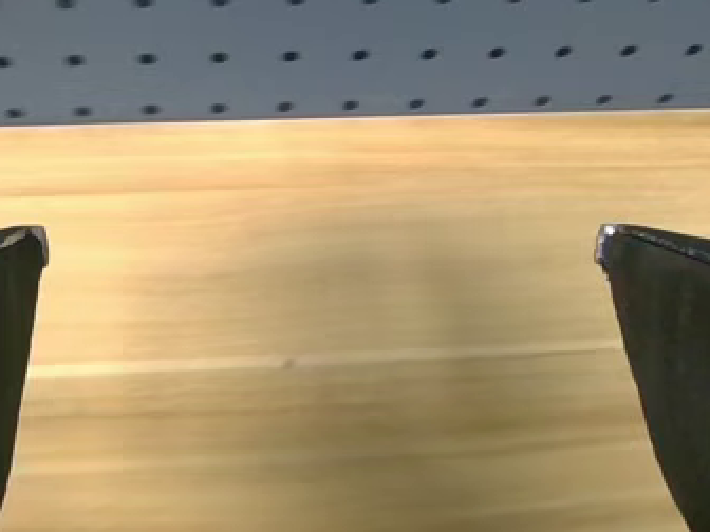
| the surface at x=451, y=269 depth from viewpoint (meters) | 0.279 |
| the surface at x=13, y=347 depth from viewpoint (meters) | 0.090 |
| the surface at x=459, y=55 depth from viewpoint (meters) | 0.299 |
